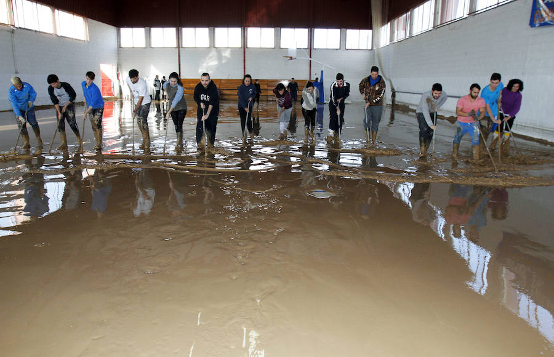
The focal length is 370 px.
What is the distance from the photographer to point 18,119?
795cm

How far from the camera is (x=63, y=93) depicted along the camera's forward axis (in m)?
8.14

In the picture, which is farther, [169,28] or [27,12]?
[169,28]

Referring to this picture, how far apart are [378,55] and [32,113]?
25.8m

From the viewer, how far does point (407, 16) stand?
2353 centimetres

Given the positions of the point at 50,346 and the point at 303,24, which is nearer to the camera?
the point at 50,346

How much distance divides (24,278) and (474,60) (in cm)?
1651

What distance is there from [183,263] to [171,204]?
65.3 inches

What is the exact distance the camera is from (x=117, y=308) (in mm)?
2545

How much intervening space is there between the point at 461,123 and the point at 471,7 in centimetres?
1087

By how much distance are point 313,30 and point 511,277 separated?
30165mm

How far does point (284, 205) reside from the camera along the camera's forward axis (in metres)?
4.66

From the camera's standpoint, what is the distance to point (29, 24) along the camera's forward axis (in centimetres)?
2094

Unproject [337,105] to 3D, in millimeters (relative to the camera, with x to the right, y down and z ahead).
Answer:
(1541, -1873, 9453)

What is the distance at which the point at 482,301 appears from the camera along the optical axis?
2.69m

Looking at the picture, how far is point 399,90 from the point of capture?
80.9ft

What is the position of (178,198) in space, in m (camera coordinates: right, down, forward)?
(-1.31, 0.27, 4.92)

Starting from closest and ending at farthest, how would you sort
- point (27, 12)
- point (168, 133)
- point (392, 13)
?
point (168, 133)
point (27, 12)
point (392, 13)

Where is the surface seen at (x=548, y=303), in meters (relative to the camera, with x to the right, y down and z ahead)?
(1.99, 0.92, 2.70)

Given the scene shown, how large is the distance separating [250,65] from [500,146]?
84.4ft

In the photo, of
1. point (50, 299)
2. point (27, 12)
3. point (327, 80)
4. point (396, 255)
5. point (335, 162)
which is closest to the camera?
point (50, 299)

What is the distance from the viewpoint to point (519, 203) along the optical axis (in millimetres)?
4930

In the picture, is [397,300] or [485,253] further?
[485,253]
